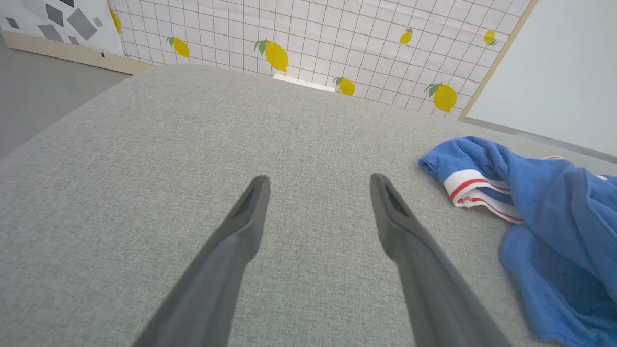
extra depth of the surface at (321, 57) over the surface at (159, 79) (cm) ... 49
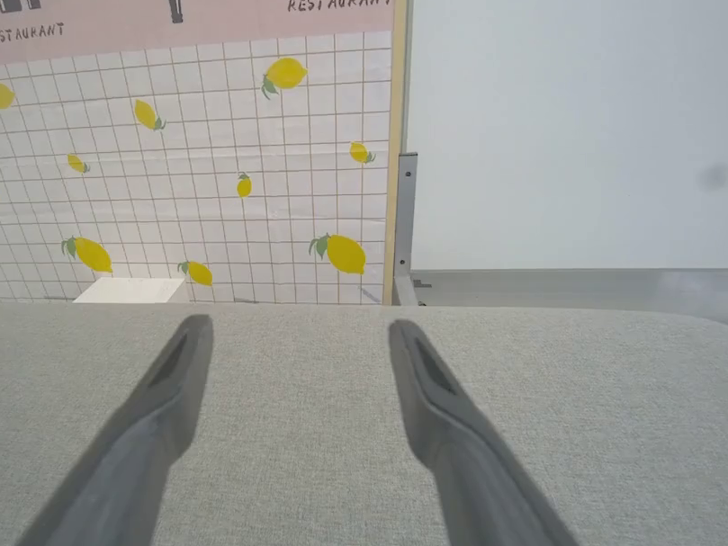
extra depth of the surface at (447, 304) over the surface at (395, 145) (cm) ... 36
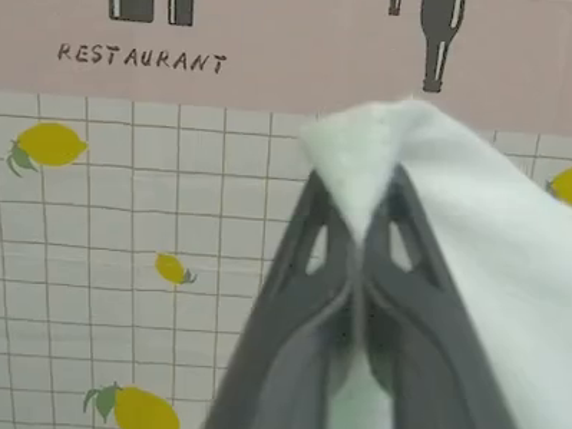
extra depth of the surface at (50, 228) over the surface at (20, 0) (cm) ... 11
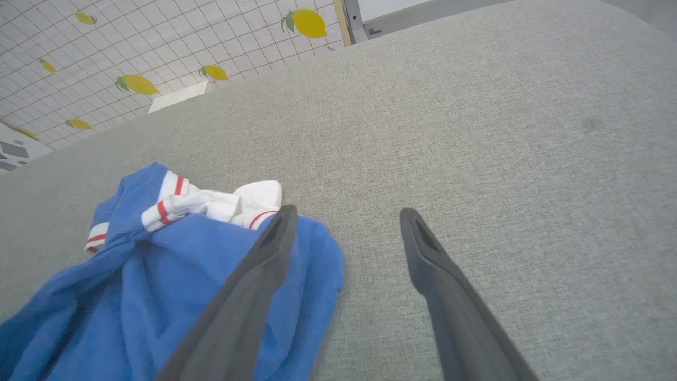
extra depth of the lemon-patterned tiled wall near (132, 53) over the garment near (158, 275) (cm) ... 58
